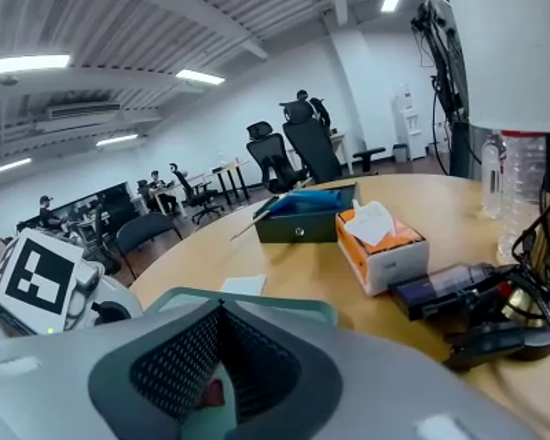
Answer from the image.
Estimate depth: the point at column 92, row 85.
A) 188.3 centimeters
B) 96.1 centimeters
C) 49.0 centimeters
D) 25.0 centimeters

A) 188.3 centimeters

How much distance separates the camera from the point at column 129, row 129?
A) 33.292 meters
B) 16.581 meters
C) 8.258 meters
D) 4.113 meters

D) 4.113 meters

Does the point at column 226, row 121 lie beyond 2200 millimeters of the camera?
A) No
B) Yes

B) Yes

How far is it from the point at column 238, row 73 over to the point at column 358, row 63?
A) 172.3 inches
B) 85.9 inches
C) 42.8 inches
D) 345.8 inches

B) 85.9 inches

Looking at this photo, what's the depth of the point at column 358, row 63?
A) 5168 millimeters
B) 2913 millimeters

B) 2913 millimeters

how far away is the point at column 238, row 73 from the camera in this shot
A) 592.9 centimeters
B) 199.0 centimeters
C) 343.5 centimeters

C) 343.5 centimeters

